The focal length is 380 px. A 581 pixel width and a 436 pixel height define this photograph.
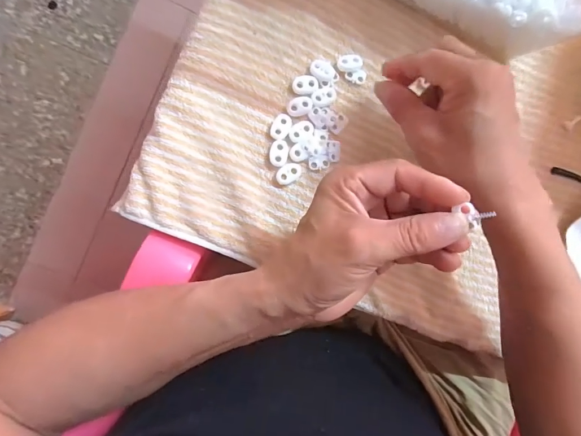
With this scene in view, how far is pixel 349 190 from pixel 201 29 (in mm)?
198

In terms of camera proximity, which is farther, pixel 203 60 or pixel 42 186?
pixel 42 186

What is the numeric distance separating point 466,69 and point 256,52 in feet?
0.577

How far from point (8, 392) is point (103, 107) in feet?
2.268

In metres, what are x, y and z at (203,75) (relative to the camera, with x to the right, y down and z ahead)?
(-0.072, -0.118, 0.322)

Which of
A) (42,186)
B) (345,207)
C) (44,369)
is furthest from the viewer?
(42,186)

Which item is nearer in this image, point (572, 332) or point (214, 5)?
point (572, 332)

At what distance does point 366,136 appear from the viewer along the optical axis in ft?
1.122

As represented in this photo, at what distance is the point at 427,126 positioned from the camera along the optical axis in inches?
10.11

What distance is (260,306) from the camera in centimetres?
24.0

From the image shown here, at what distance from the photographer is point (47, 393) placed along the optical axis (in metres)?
0.259

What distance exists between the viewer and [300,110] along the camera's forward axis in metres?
0.328

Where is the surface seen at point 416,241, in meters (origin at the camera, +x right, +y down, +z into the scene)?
(0.071, 0.013, 0.209)

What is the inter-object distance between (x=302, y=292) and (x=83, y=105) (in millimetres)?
766

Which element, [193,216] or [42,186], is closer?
[193,216]

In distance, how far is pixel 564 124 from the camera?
353mm

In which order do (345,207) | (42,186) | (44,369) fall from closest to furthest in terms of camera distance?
(345,207) → (44,369) → (42,186)

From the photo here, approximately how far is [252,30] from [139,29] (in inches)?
23.63

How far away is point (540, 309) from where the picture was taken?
278 mm

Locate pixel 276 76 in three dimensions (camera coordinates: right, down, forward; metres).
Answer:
(-0.012, -0.122, 0.331)

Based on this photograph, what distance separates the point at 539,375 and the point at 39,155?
886 millimetres

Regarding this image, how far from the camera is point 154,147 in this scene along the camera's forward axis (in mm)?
318

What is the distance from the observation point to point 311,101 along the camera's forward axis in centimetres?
32.9
